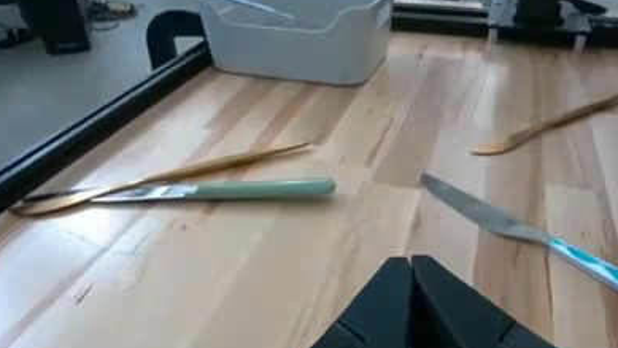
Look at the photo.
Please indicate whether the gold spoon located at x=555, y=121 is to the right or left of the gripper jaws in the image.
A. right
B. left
A
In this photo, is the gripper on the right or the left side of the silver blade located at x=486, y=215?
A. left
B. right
A
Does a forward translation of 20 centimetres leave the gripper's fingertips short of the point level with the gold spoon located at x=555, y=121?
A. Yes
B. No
A
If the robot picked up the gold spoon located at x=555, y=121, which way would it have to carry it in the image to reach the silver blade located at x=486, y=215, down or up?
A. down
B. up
A
